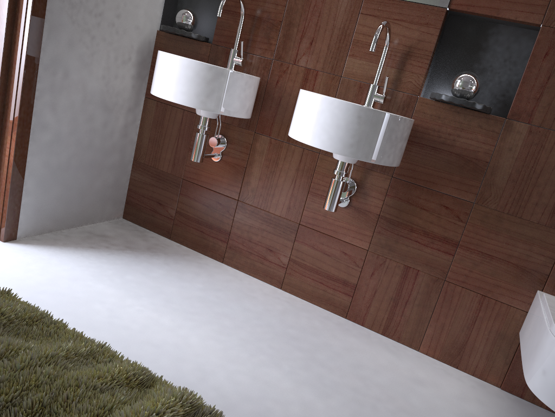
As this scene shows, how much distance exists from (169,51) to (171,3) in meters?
0.25

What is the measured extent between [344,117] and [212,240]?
1.03 meters

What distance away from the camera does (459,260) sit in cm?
182

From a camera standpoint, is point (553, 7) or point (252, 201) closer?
point (553, 7)

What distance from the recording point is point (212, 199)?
2.25 metres

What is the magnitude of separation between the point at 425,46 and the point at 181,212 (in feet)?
4.30

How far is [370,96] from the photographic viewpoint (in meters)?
1.82

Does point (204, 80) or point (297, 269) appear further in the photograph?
point (297, 269)

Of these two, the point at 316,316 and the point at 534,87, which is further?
the point at 316,316

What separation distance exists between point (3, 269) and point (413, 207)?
1.53 m

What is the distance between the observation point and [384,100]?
1815 mm

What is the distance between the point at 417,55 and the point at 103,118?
4.46ft

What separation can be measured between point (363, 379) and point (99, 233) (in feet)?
4.46

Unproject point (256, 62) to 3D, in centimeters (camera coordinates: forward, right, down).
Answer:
(207, -9, -63)

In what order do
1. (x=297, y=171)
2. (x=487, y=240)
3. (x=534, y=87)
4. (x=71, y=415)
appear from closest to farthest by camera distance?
(x=71, y=415), (x=534, y=87), (x=487, y=240), (x=297, y=171)

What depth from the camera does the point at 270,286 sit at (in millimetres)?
2162

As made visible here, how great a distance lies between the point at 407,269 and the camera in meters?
1.91

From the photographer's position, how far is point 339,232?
79.1 inches

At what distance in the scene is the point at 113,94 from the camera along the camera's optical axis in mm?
2159

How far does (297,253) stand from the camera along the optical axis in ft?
6.89

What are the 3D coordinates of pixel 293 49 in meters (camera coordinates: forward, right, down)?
(1.99, 0.07, -0.66)

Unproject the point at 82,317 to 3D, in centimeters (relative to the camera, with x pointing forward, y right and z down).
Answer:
(155, -63, 35)

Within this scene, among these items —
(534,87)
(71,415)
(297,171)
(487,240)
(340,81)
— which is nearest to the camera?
(71,415)
